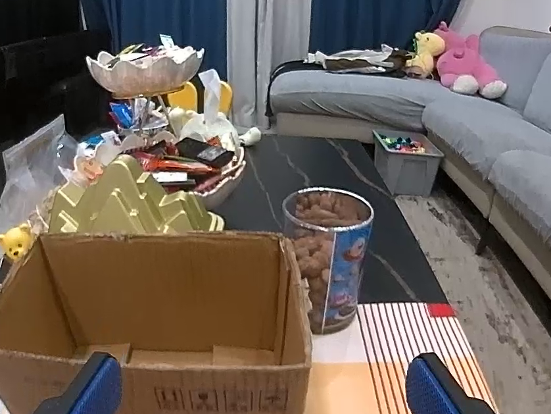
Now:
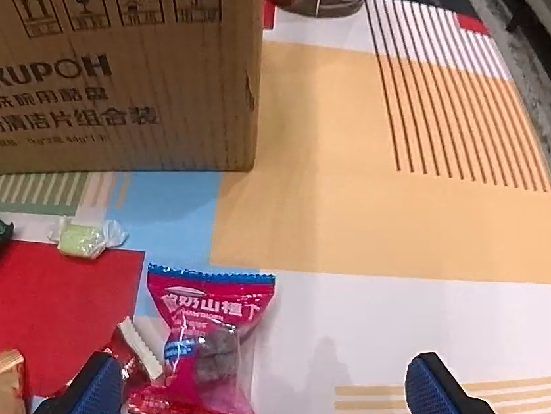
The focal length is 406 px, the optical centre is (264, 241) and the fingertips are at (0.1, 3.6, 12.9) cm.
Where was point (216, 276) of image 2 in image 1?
out of view
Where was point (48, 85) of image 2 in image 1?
out of view
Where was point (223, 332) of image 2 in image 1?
out of view
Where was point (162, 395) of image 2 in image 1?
out of view
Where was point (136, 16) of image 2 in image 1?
[235, 407]
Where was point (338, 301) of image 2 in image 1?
out of view
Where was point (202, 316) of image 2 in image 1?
out of view
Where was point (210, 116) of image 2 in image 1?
out of view
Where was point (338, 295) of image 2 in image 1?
out of view
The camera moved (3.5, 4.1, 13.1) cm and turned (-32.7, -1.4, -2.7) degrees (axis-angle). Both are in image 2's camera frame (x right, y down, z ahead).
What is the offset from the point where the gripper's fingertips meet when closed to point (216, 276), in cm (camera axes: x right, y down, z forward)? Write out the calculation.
Same point in image 1: out of view, so can't triangulate
Depth by eye ≈ 17.7 cm
Right of the camera = (x - centre x) × depth / focal length = (216 - 264) × 17.7 / 406 = -2.1 cm
Down from the camera = (y - centre y) × depth / focal length = (276 - 241) × 17.7 / 406 = 1.5 cm
From the fingertips = (right, down, depth) - fingertips = (-2.1, 1.5, 17.7) - (0.1, 3.6, 12.9) = (-2.2, -2.1, 4.8) cm
Is that point where the fingertips would close? no
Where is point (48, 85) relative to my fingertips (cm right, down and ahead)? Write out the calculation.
Same point in image 1: out of view, so can't triangulate
Depth by eye ≈ 15.9 cm
Right of the camera ≈ -10.0 cm
Down from the camera ≈ -7.2 cm
From the fingertips = (right, down, depth) - fingertips = (-10.0, -7.2, 15.9) - (0.1, 3.6, 12.9) = (-10.1, -10.8, 3.0) cm
Is that point where the fingertips would close? no
